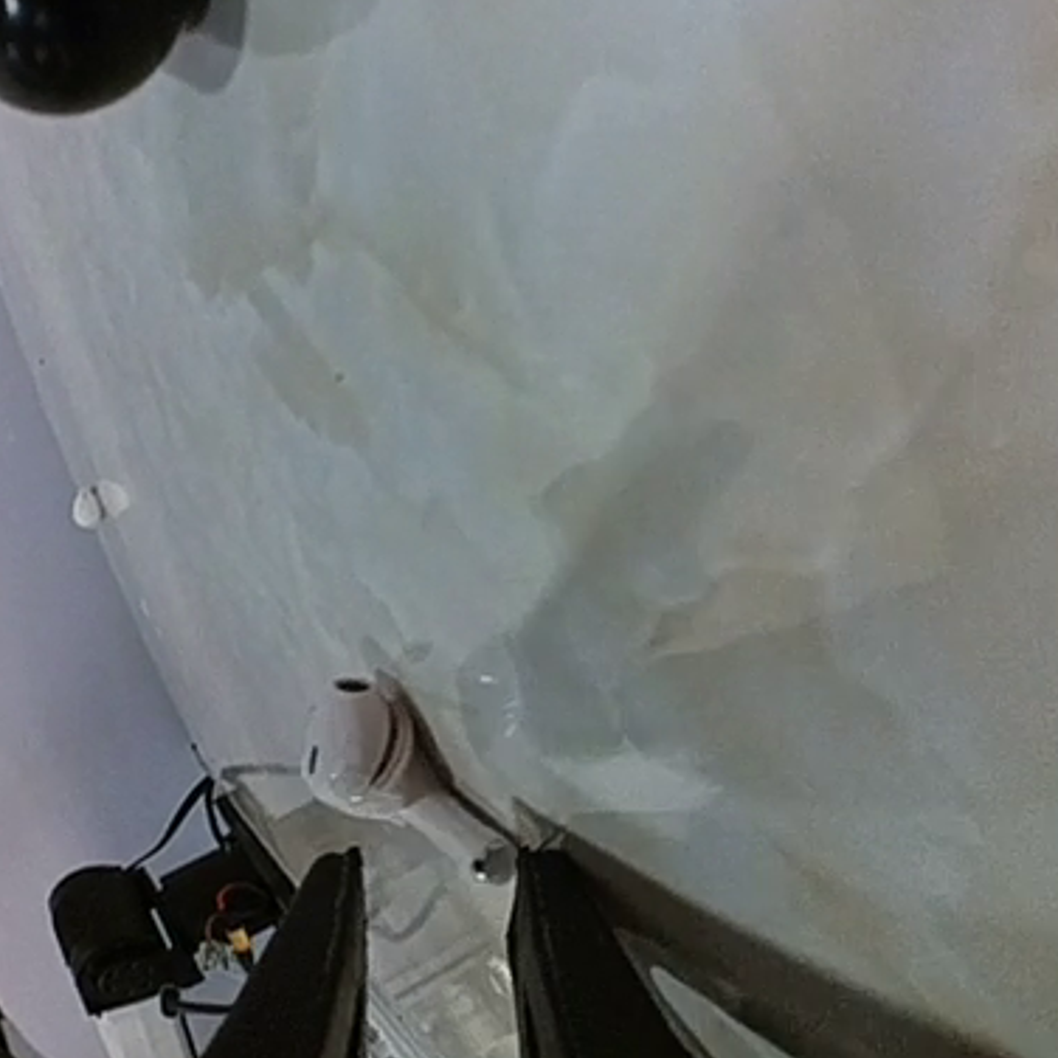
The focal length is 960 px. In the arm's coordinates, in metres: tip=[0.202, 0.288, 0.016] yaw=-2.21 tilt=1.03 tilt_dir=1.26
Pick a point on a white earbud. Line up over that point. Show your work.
White earbud: pixel (372, 747)
Where the gripper would land: (501, 857)
Offset right in the picture ~ -0.022 m
Offset up in the picture ~ -0.005 m (measured in the arm's xy plane; from this camera angle, the point appears above the landing spot)
Picture right, in the arm's axes = (cos(yaw), sin(yaw)) = (cos(-2.21), sin(-2.21)) = (-0.597, -0.803)
Picture up, in the arm's axes = (-sin(yaw), cos(yaw)) = (0.803, -0.597)
Move = offset right * picture right + offset up * picture up = -0.022 * (-0.597, -0.803) + (-0.005) * (0.803, -0.597) = (0.009, 0.021) m
Goal = tip + move = (0.202, 0.288) + (0.009, 0.021) = (0.211, 0.309) m
Distance to move = sqrt(0.009**2 + 0.021**2) = 0.023 m
Lined up before the move (within 0.02 m)? 0.023 >= 0.02, so no
